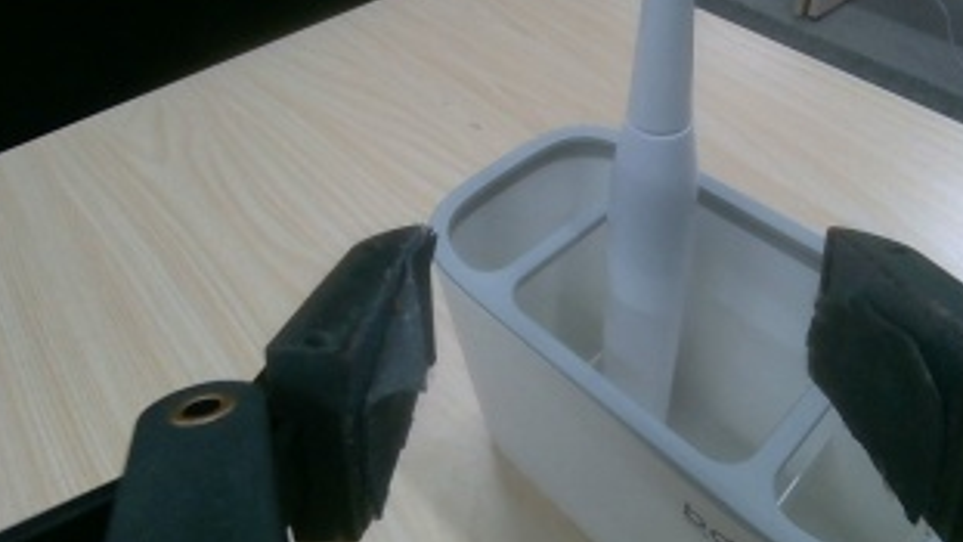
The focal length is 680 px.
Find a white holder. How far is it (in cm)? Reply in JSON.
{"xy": [735, 500], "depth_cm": 13.5}
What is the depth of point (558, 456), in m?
0.205
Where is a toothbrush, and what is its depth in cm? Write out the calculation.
Position in the image: (651, 187)
Edge pixels: (620, 134), (691, 138)
Size in the image = √((691 - 620)² + (138 - 134)²) = 71 px
Real size ≈ 1.7 cm
Depth = focal length · real size / size in the image = 680 · 1.7 / 71 = 16.3 cm
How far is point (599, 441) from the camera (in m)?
0.167
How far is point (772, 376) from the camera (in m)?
0.223
